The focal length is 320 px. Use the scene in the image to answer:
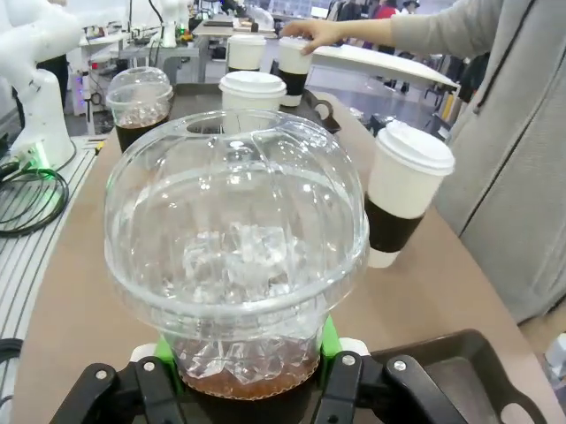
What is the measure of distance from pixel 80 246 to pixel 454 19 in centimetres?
78.6

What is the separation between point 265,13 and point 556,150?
223.0cm

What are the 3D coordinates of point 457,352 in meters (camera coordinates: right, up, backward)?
(0.193, -0.147, -0.296)

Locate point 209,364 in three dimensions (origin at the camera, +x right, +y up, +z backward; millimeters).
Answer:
(-25, -49, -100)

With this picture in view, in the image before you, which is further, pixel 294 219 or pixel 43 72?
pixel 43 72

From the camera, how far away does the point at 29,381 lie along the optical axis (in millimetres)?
205

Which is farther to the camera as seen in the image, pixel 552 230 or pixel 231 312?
pixel 552 230

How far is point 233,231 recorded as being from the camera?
9.0 cm

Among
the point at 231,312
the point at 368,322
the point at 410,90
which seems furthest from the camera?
the point at 410,90

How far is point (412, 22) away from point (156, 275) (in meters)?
0.750

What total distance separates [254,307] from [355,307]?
0.283 metres

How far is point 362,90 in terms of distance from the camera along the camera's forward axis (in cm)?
449.7

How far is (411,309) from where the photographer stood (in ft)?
1.147

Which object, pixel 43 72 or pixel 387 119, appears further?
pixel 387 119

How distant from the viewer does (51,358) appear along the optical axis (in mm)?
232

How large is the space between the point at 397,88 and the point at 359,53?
139.62 inches

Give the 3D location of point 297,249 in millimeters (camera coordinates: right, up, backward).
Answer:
(4, -8, -91)

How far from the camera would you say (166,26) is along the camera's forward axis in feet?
6.358

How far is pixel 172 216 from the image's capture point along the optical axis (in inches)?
3.54

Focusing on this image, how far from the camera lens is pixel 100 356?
250mm

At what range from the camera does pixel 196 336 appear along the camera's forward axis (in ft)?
0.283

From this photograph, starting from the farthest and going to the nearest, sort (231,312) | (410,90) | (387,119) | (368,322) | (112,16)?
(410,90)
(387,119)
(112,16)
(368,322)
(231,312)

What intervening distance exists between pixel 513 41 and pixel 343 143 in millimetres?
415
